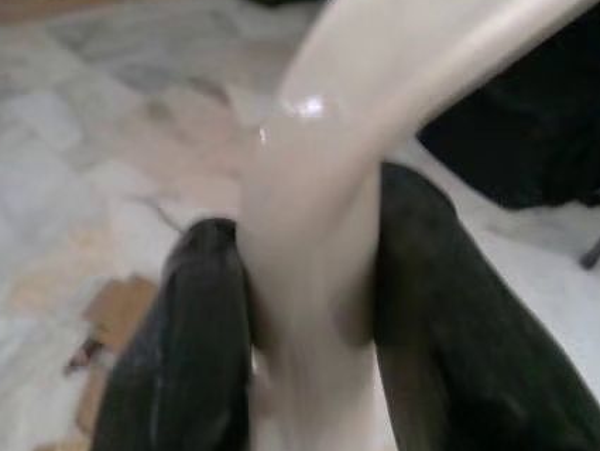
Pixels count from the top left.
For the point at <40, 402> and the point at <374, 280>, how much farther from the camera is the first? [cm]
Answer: 74.7
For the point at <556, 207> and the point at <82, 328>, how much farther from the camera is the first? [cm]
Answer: 24.5
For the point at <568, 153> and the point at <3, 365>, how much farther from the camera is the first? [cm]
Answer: 19.2
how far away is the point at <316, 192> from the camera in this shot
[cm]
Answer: 7.0
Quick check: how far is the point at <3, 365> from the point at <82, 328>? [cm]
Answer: 13.4
